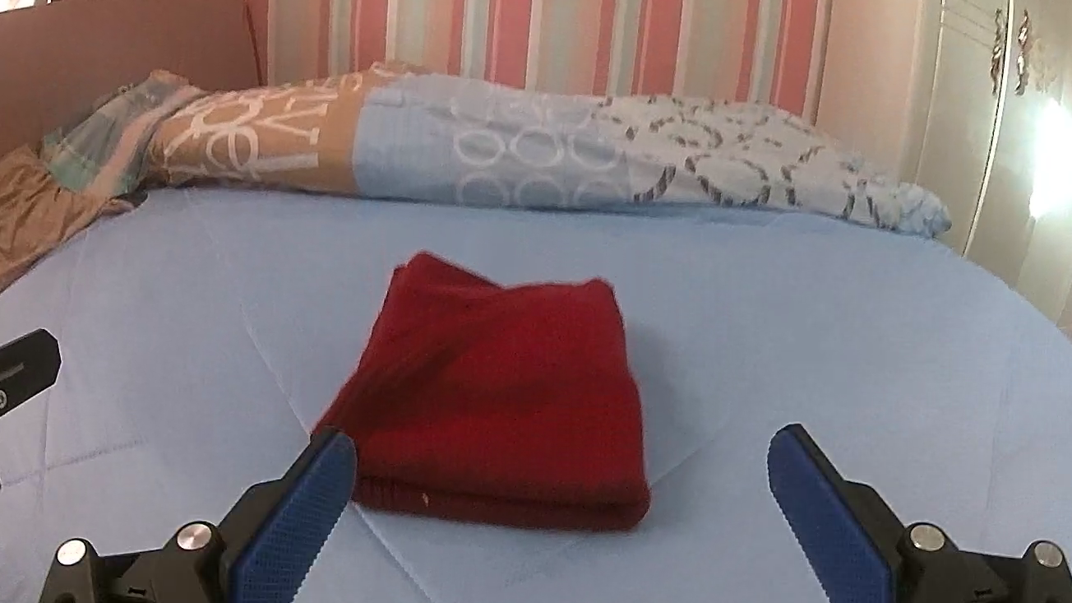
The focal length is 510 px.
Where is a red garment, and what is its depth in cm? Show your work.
Location: (505, 401)
Edge pixels: (350, 374), (642, 412)
Size in pixels = √((642 - 350)² + (412 - 374)²) = 294 px
True size ≈ 19.8 cm
Distance from the camera = focal length · true size / size in pixels = 510 · 19.8 / 294 = 34.3 cm
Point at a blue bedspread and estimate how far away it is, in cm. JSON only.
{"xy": [887, 354], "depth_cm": 50.6}
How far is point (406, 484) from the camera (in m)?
0.288
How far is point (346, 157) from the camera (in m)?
0.829
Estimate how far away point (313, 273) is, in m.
0.580
